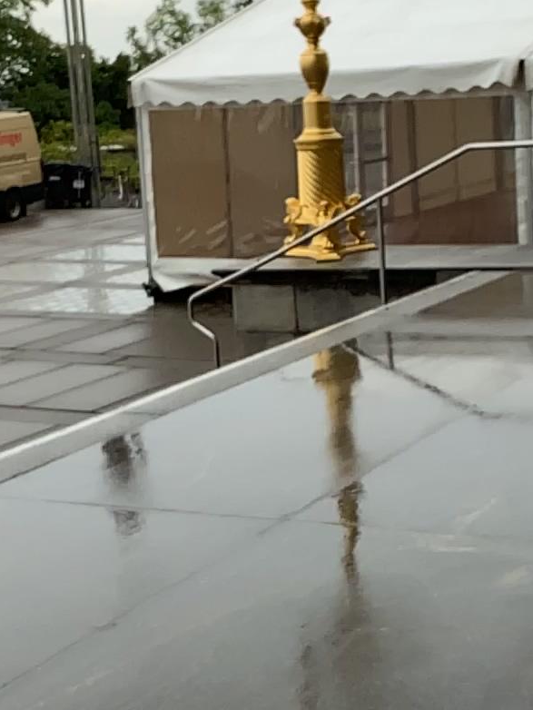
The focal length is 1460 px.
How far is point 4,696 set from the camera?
360 cm

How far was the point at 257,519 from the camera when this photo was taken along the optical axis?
188 inches

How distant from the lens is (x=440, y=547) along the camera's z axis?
172 inches

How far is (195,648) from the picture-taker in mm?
3784

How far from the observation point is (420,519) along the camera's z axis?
4.62 meters
